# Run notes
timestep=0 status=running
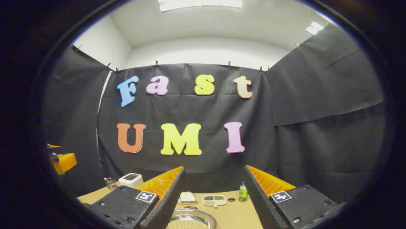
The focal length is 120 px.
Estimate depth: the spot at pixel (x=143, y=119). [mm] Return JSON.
{"value_mm": 983}
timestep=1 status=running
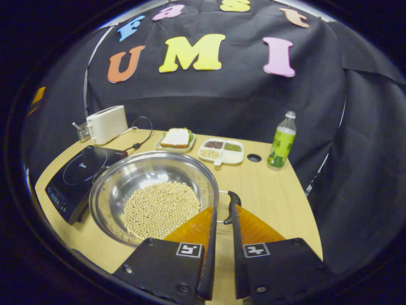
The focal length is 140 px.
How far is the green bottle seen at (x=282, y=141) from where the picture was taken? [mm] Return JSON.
{"value_mm": 344}
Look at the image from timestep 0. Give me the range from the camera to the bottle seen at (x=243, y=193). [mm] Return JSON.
{"value_mm": 525}
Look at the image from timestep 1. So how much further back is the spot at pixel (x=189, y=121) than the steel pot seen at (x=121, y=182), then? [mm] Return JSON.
{"value_mm": 492}
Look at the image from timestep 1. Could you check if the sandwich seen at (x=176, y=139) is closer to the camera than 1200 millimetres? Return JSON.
{"value": true}
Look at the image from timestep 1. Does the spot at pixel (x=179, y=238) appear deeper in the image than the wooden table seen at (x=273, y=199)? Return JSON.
{"value": false}
